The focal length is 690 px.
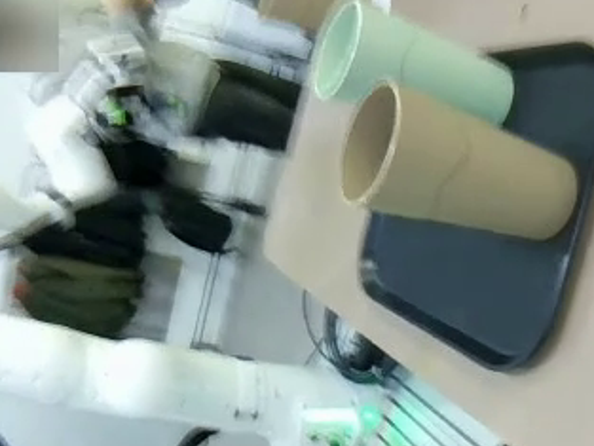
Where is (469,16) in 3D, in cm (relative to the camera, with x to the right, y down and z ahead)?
(17.4, -22.0, 68.6)

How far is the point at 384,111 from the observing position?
1.564ft

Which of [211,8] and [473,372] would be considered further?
[211,8]

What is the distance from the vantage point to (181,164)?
14.222ft

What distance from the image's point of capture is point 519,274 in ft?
1.688

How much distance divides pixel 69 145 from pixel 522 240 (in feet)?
2.943

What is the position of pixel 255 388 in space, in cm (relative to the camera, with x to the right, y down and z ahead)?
(-6.3, 23.3, 96.2)

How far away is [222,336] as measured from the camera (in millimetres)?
4538

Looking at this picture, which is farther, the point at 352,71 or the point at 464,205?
the point at 352,71

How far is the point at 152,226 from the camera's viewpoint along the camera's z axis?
14.465 ft

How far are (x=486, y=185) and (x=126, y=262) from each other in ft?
12.743

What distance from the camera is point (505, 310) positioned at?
521 millimetres

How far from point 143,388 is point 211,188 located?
3.564 metres

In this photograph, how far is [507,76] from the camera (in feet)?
1.894

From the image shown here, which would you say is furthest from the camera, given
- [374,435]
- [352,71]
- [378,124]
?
[374,435]

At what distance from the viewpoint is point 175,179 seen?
4346 mm

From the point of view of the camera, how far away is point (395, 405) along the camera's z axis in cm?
93.0

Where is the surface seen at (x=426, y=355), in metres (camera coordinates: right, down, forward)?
(0.117, 0.121, 0.614)

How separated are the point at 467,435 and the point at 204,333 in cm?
393.1

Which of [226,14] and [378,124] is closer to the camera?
[378,124]

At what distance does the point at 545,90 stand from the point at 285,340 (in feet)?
9.824

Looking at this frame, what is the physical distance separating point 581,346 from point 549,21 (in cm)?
28.8

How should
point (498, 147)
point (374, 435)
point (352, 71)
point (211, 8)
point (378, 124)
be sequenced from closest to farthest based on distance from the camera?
point (498, 147) → point (378, 124) → point (352, 71) → point (374, 435) → point (211, 8)
